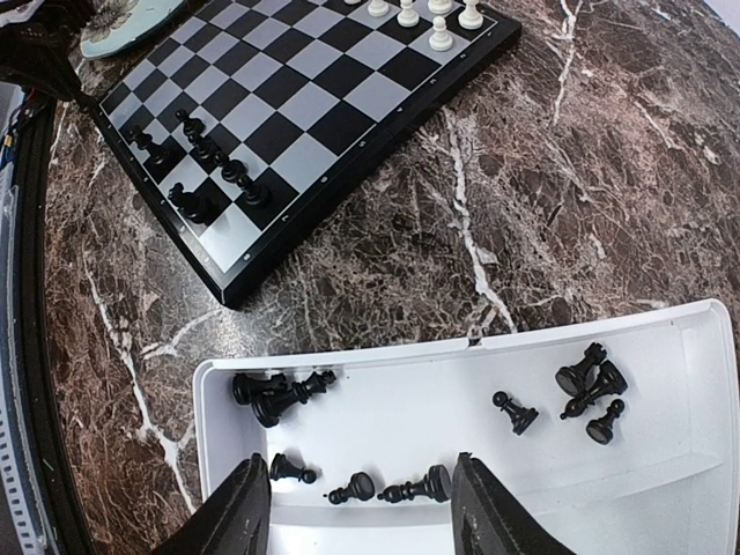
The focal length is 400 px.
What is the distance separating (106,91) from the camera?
0.307 metres

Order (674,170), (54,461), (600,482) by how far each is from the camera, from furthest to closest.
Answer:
1. (54,461)
2. (674,170)
3. (600,482)

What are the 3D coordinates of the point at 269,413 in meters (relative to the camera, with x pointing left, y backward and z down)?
(0.046, -0.193, 0.070)

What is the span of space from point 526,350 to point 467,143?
129 millimetres

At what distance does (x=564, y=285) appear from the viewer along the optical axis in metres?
0.199

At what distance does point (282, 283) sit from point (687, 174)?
27.7 cm

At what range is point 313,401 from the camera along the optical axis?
20.6 cm

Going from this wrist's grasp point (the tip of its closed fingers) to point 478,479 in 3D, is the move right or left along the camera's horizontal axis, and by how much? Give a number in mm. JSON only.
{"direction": "right", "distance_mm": 27}

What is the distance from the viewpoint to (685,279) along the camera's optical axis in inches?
7.18

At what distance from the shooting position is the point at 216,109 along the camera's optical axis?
0.854ft

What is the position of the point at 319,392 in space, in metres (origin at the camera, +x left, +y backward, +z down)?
(0.020, -0.199, 0.059)

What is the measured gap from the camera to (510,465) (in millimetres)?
176

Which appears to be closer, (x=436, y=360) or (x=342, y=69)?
(x=436, y=360)

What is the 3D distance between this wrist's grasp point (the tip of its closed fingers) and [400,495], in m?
0.102

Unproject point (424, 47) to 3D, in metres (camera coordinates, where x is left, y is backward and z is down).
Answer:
(-0.045, -0.239, -0.158)

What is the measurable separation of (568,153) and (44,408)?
0.439 metres

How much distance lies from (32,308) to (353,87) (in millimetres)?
334

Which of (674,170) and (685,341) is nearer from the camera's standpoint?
(685,341)

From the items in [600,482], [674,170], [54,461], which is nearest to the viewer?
[600,482]

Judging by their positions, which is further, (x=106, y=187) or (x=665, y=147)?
(x=106, y=187)

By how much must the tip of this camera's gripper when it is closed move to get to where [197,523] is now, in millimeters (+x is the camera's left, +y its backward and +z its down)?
(32, 31, -4)

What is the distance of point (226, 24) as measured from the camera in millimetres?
291

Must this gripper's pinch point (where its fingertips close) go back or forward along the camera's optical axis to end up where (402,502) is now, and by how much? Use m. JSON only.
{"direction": "forward", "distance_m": 0.087}

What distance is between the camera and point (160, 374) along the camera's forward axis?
9.19 inches

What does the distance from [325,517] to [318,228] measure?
0.162 meters

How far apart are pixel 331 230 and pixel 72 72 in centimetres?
25.0

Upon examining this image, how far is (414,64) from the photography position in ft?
0.776
